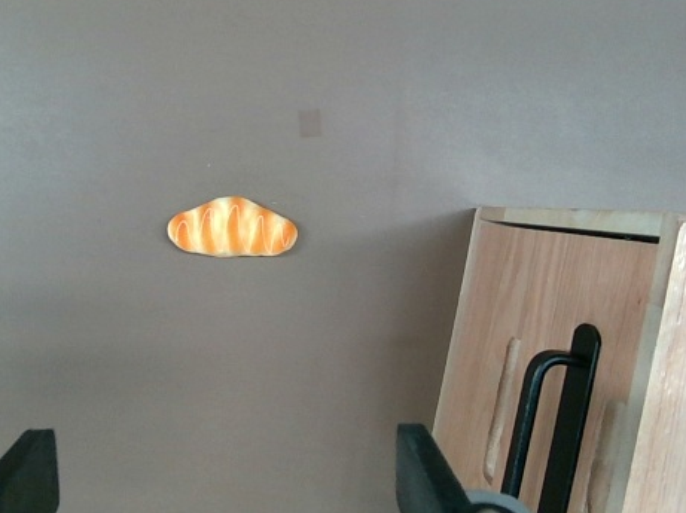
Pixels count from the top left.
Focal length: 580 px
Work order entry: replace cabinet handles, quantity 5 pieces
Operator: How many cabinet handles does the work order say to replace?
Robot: The work order says to replace 5 pieces.
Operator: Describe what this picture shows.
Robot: A toy-like bread loaf lies on a plain grey surface near a wooden box-like piece with a black handle, with dark gripper fingers at the bottom edge.
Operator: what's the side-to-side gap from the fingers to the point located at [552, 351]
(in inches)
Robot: My estimate is 7.8 in right.
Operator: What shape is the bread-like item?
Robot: It is a long rounded shape that is wider in the middle and narrows towards its ends.
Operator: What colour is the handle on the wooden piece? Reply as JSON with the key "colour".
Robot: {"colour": "black"}
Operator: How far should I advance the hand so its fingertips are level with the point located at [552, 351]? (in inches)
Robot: Around 7.8 in forward.
